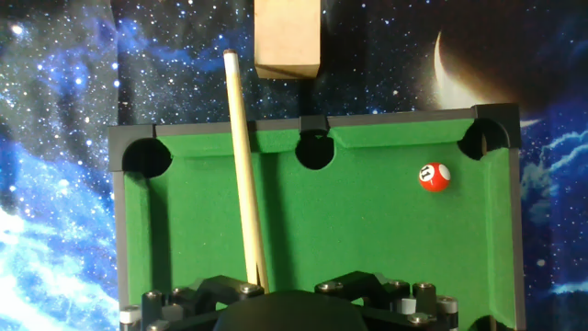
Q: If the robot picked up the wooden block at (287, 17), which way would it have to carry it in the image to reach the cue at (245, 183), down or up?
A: down
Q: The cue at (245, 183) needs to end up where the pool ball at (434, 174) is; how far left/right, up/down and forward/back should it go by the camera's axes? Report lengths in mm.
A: right by 157 / up by 7 / forward by 7
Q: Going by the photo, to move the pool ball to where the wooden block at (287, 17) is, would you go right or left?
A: left
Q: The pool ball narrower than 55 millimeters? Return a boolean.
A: true
